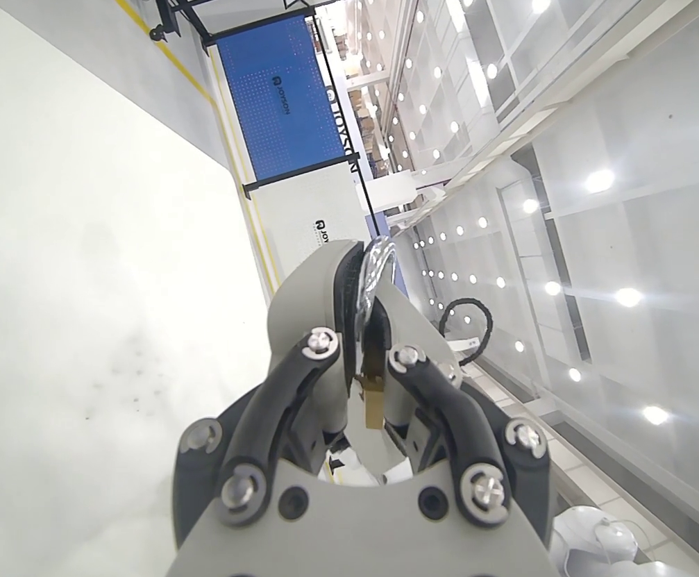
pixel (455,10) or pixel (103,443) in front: pixel (103,443)
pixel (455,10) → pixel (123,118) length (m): 7.08
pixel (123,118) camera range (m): 0.38
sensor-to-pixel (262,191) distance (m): 3.33
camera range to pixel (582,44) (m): 3.73
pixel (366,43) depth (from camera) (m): 6.64
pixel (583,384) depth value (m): 5.75
